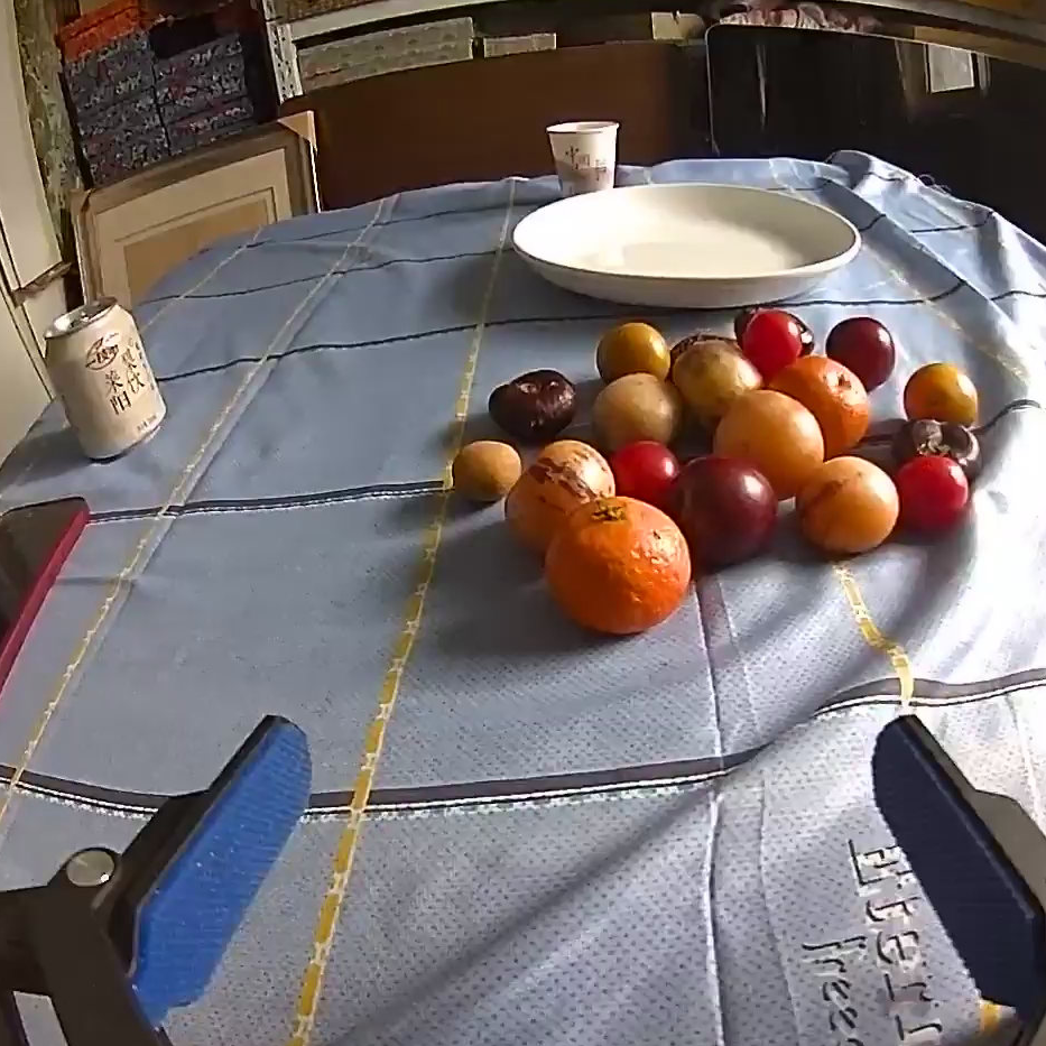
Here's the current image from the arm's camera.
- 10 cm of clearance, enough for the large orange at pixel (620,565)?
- Yes.
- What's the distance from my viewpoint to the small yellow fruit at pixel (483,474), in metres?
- About 0.284 m.
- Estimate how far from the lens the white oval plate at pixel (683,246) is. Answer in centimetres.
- About 51.9 cm.
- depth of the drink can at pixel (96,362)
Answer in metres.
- About 0.320 m.
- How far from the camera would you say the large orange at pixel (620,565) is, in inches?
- About 8.2 in.
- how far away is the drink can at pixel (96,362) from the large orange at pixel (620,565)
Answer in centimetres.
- About 33.6 cm.
